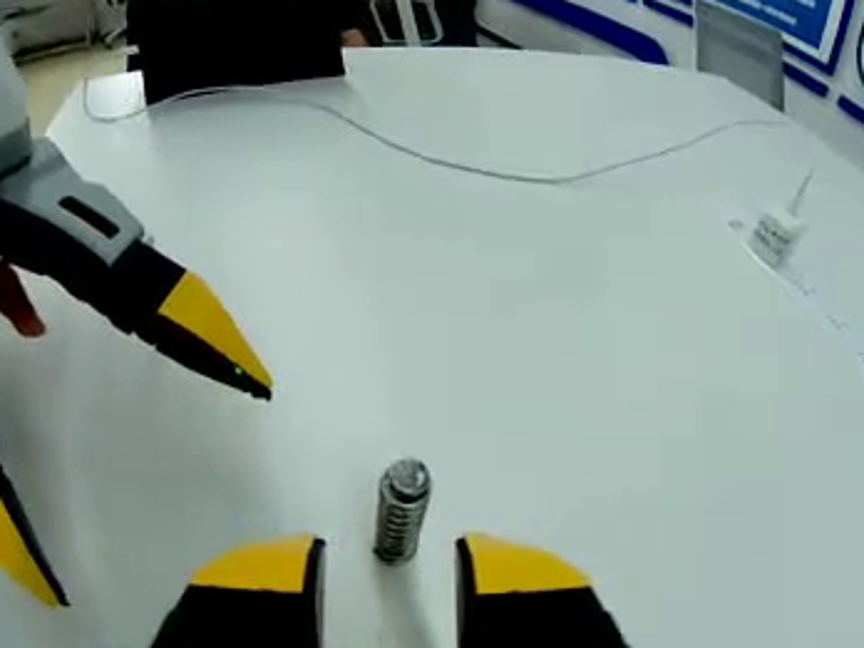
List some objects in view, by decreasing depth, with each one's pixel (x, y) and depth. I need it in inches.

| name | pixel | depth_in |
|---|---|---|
| gray mesh chair | [743, 50] | 45.1 |
| small white bottle | [775, 234] | 12.9 |
| silver metal screw | [405, 487] | 5.5 |

